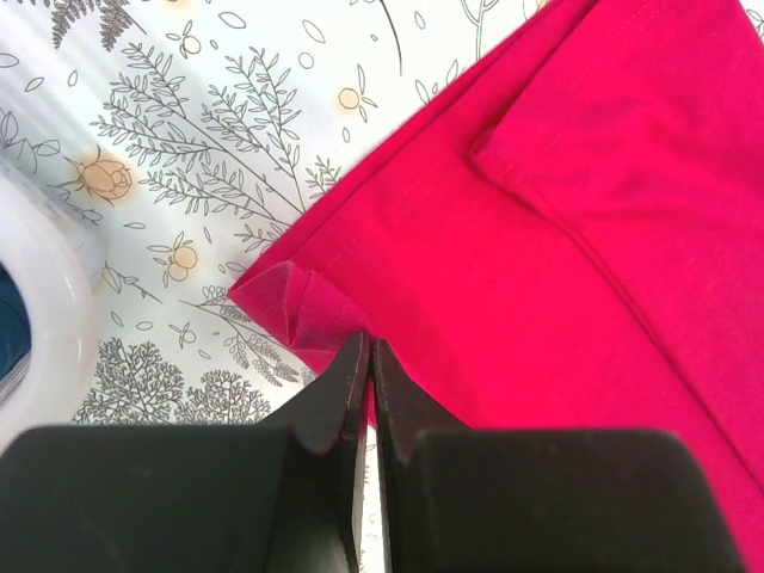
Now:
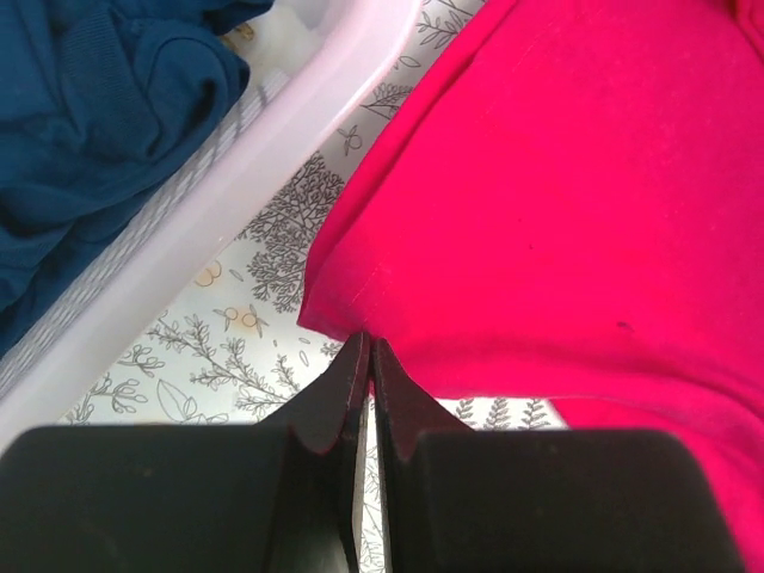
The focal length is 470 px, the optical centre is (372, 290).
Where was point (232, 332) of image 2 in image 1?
hidden
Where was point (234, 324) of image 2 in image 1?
hidden
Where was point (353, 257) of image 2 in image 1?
hidden
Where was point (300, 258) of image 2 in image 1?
hidden
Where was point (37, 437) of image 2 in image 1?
on the gripper
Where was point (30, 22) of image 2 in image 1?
out of view
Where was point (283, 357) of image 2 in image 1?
hidden
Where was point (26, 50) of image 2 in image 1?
out of view
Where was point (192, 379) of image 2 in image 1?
hidden
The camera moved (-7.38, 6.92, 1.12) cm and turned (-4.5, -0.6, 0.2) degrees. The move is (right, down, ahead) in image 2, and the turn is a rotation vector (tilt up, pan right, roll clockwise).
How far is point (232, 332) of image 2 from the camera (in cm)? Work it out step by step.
Same point in image 1: hidden, so can't triangulate
Depth: about 22.7 cm
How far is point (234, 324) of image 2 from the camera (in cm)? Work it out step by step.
Same point in image 1: hidden, so can't triangulate
Depth: about 22.5 cm
